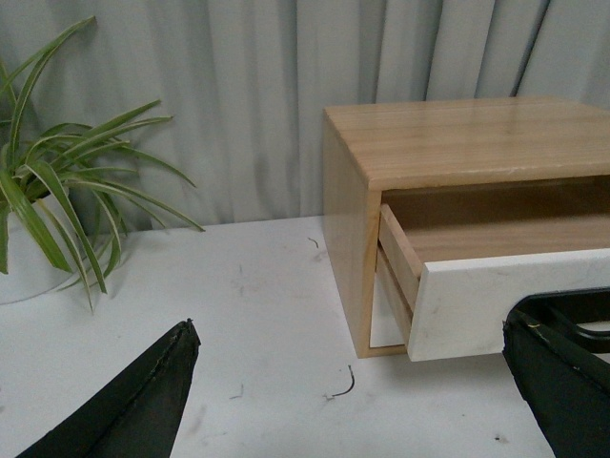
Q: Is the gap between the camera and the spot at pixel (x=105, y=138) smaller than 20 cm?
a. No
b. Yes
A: a.
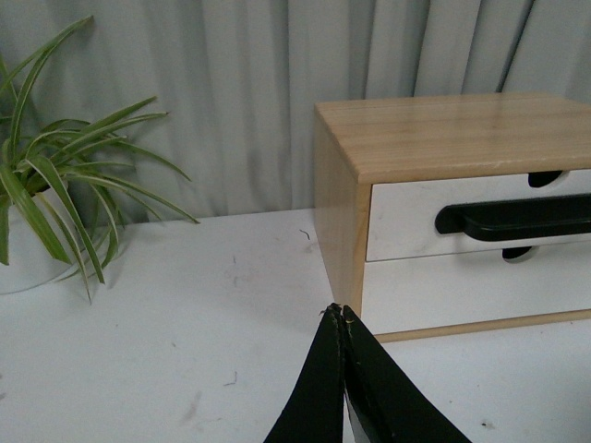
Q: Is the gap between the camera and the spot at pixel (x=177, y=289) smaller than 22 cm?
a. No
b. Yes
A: a.
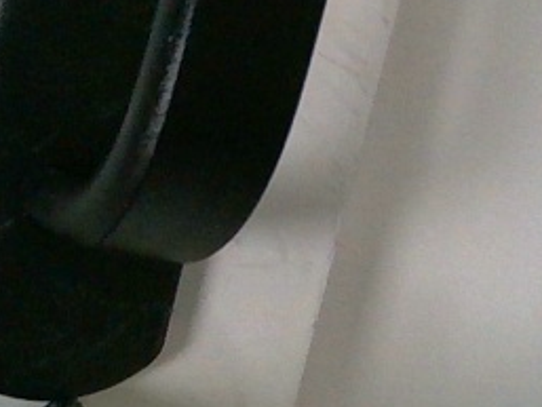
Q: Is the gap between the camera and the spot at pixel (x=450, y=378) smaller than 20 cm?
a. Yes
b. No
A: a.
